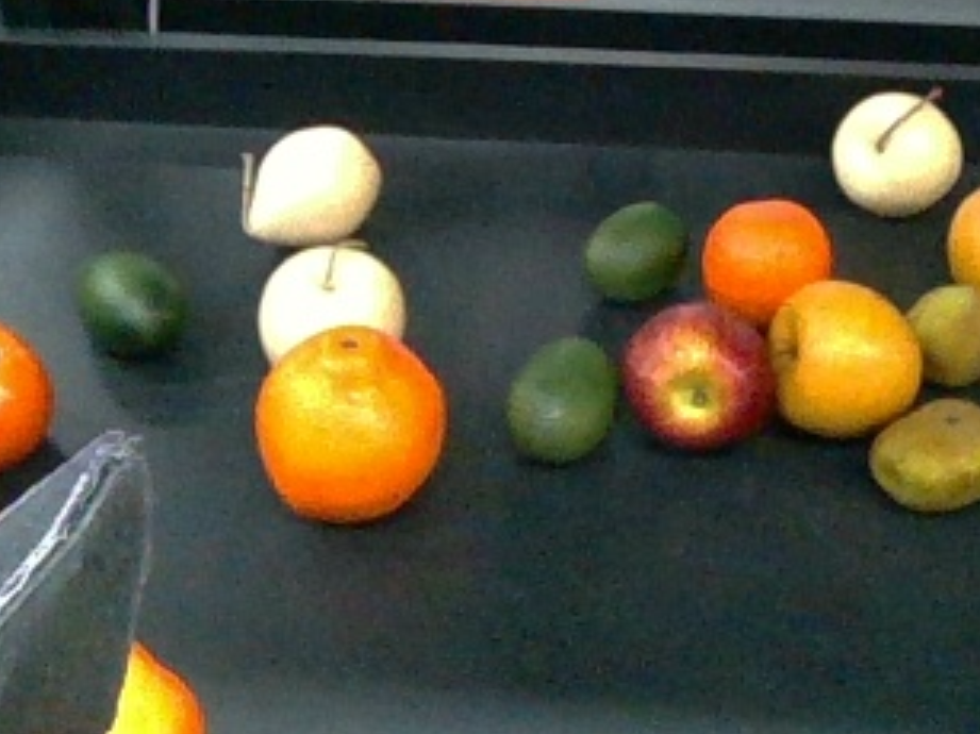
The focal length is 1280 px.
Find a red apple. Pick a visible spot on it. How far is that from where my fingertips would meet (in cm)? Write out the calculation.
Where the fingertips would meet: at (652, 483), depth ≈ 10.0 cm
Red apple: at (697, 371), depth ≈ 70.3 cm
Forward = object depth - fingertip depth = 70.3 - 10.0 = 60.3 cm
Right of the fingertips ≈ 7.2 cm
Down from the fingertips ≈ 7.4 cm
Total distance = √(forward² + right² + down²) = √(60.3² + 7.2² + 7.4²) = 61.2 cm
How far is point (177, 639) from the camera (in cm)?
61.3
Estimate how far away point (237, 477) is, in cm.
70.6
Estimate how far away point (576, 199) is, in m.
0.956
